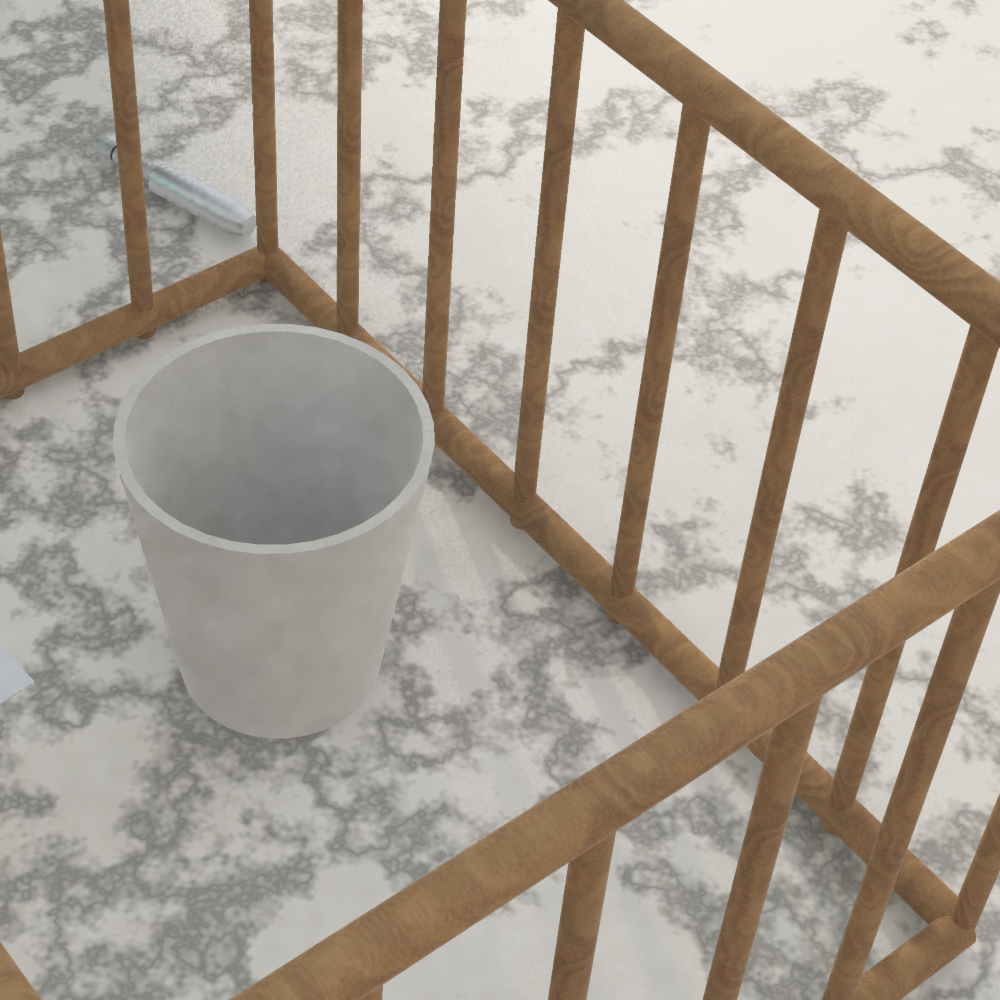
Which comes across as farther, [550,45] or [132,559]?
[550,45]

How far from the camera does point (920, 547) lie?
502 mm

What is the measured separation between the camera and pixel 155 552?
1.799 ft

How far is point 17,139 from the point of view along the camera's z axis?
0.78 metres

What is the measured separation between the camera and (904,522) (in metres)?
0.67

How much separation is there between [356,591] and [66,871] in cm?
11.0

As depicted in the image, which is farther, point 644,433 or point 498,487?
point 498,487

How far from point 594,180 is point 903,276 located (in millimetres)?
117

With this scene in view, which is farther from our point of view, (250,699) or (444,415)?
(444,415)

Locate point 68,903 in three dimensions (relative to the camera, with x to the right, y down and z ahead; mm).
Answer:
(-114, 106, 563)

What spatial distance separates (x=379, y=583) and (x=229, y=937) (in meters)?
0.10

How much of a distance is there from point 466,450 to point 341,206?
0.09m

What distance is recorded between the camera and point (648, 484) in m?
0.59

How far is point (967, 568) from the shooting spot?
1.296 ft

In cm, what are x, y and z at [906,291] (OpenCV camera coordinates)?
(14.2, -7.3, 74.8)

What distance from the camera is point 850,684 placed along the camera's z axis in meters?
0.63

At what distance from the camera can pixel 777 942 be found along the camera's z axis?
568 millimetres
